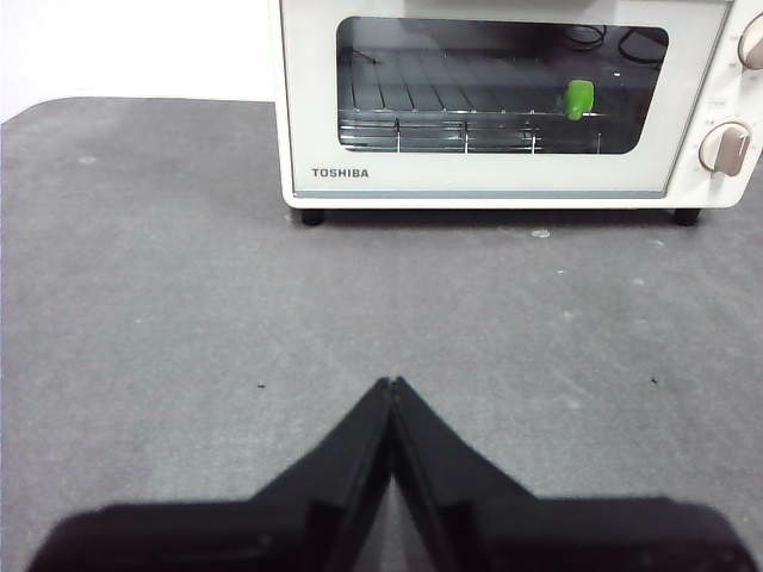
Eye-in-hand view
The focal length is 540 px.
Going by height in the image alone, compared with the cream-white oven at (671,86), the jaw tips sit lower.
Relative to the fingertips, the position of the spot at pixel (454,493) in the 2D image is lower.
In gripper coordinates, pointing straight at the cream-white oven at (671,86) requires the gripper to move up.
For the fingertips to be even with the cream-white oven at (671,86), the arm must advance 301 millimetres.
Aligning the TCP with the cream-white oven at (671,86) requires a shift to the right.
